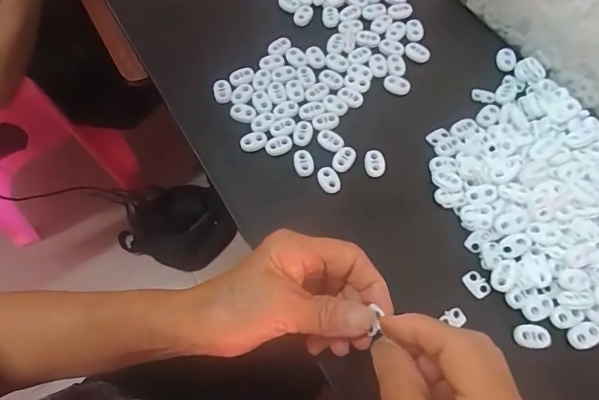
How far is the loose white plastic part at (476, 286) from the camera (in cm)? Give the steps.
Edges: (467, 272), (486, 296)
Real size ≈ 2.2 cm
Size in the image = √((486 - 467)² + (296 - 272)²) = 31 px
Focal length ≈ 420 px
Distance = focal length × real size / size in the image = 420 × 2.2 / 31 = 29.8 cm
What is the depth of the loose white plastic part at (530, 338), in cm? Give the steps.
Edges: (512, 333), (552, 340)
Real size ≈ 2.7 cm
Size in the image = √((552 - 512)² + (340 - 333)²) = 41 px
Distance = focal length × real size / size in the image = 420 × 2.7 / 41 = 27.7 cm
